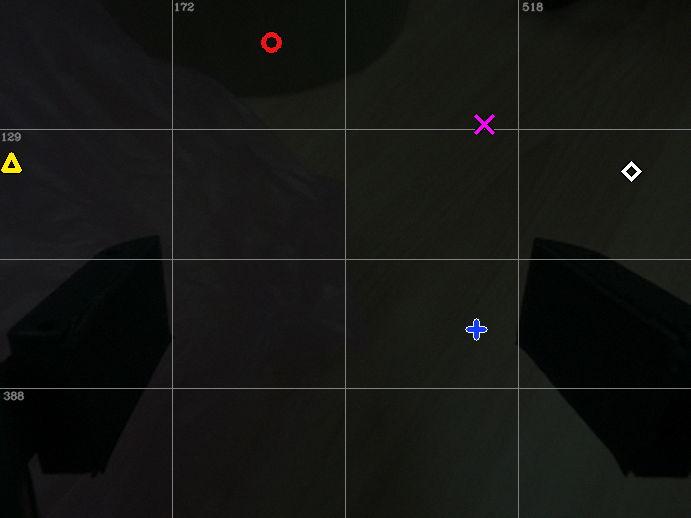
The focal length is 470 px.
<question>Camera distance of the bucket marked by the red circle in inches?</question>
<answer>7.7</answer>
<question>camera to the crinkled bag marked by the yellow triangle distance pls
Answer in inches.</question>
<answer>7.3</answer>
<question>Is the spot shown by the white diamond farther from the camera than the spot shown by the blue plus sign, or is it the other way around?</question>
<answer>spot shown by the white diamond</answer>
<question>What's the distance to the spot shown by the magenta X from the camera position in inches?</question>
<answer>8.6</answer>
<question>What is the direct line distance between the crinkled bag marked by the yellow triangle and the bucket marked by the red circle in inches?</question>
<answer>4.7</answer>
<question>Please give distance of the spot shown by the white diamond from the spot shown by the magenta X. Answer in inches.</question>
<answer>2.5</answer>
